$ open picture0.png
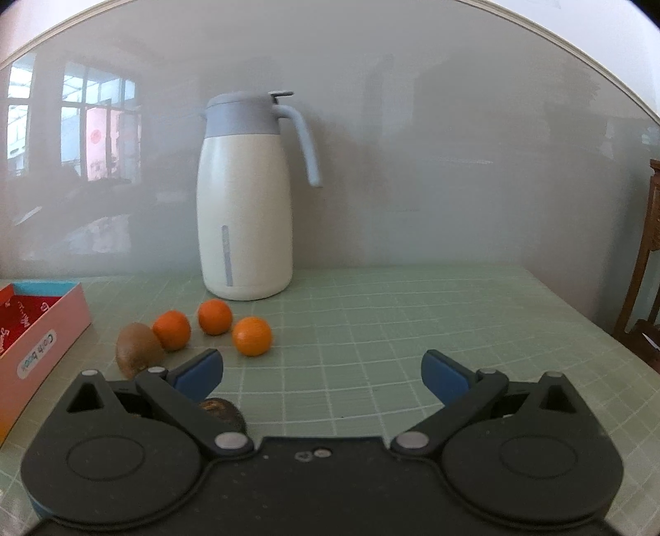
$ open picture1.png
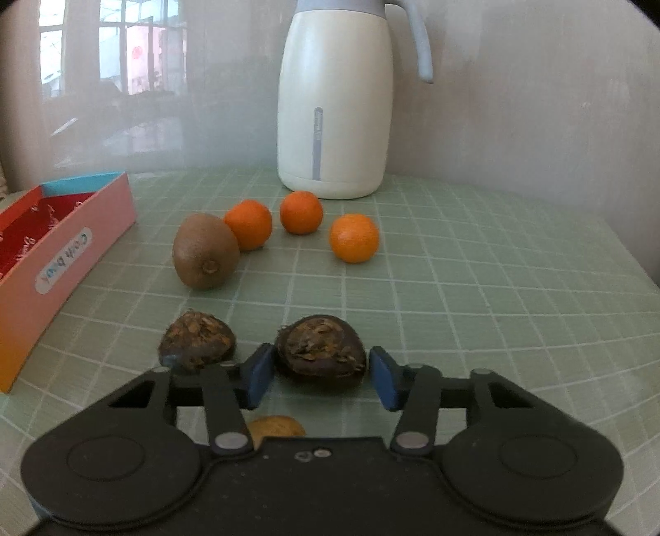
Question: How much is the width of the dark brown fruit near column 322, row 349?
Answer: About 4.2cm, judging by the image.

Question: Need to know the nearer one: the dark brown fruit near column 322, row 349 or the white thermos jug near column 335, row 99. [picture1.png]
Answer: I'd say the dark brown fruit.

